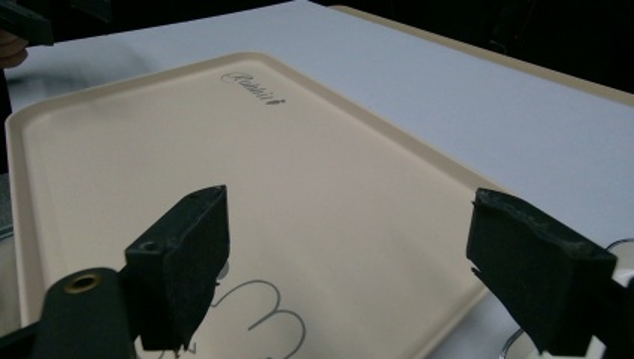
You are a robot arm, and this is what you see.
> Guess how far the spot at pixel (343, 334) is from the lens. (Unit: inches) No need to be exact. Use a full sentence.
The camera is separated from the spot at pixel (343, 334) by 6 in.
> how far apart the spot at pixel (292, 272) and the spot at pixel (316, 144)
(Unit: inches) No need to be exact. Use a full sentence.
The real-world distance between the spot at pixel (292, 272) and the spot at pixel (316, 144) is approximately 5 in.
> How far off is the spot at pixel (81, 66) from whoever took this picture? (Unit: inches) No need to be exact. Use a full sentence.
The spot at pixel (81, 66) lies at roughly 16 in from the camera.
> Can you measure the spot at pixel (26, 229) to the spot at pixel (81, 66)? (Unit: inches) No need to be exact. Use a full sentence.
The direct distance between the spot at pixel (26, 229) and the spot at pixel (81, 66) works out to 12 in.
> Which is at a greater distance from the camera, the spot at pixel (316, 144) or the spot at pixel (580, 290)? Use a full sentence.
In this photo, of the spot at pixel (316, 144) and the spot at pixel (580, 290), the more distant one is the spot at pixel (316, 144).
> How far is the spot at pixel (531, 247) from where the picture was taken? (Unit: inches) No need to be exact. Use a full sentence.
The spot at pixel (531, 247) appears at a camera distance of 3 in.
